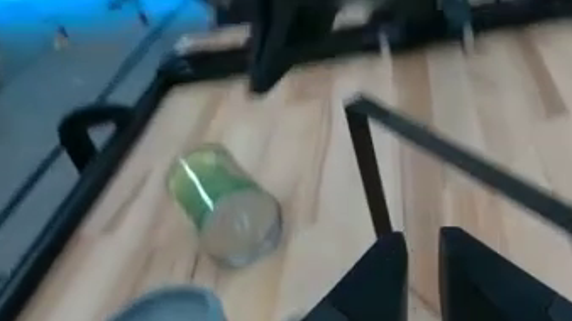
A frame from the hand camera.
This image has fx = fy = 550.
Q: Range to the spot at pixel (27, 154)? Round it.
A: 2.84 m
Q: The spot at pixel (121, 12) — depth? Round it.
A: 4.45 m
Q: Estimate the camera's range to the spot at pixel (335, 277). Round it.
A: 0.42 m
Q: Of the spot at pixel (114, 269) and the spot at pixel (557, 41), which has the smaller depth?
A: The spot at pixel (114, 269)
Q: depth from camera for the spot at pixel (131, 124)
Round it.
A: 0.71 m
Q: What depth does the camera see the spot at pixel (259, 242) at? Round it.
A: 0.46 m
